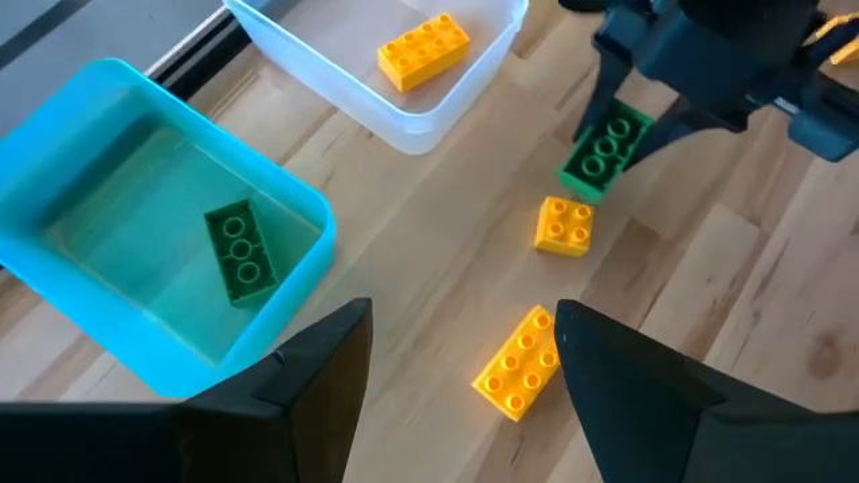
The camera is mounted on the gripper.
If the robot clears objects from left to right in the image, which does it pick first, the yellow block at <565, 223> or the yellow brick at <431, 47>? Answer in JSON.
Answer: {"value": "the yellow brick"}
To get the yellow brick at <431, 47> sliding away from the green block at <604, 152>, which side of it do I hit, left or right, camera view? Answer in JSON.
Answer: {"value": "right"}
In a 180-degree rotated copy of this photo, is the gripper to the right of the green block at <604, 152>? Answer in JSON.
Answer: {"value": "yes"}
